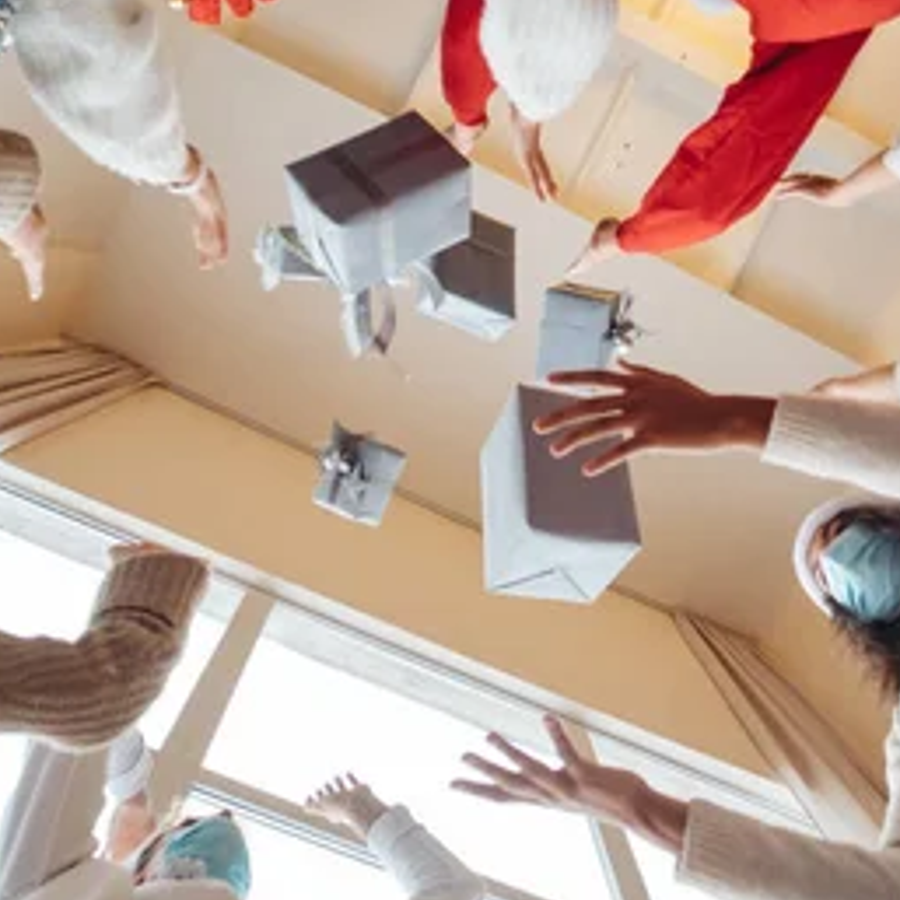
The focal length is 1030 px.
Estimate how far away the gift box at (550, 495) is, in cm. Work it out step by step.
Edges: (560, 391), (560, 601)
Actual size ≈ 30.7 cm
Size in the image = 601 - 391 = 210 px
Depth = focal length · actual size / size in the image = 1030 · 30.7 / 210 = 150.6 cm
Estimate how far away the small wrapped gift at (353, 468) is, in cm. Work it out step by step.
Edges: (372, 436), (339, 516)
Actual size ≈ 15.9 cm
Size in the image = √((372 - 339)² + (516 - 436)²) = 87 px
Depth = focal length · actual size / size in the image = 1030 · 15.9 / 87 = 188.2 cm
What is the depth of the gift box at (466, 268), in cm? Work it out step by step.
Edges: (478, 211), (478, 337)
Actual size ≈ 20.9 cm
Size in the image = 337 - 211 = 126 px
Depth = focal length · actual size / size in the image = 1030 · 20.9 / 126 = 170.8 cm
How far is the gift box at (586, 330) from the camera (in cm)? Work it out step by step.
Edges: (538, 331), (638, 331)
Actual size ≈ 16.1 cm
Size in the image = 638 - 538 = 100 px
Depth = focal length · actual size / size in the image = 1030 · 16.1 / 100 = 165.8 cm
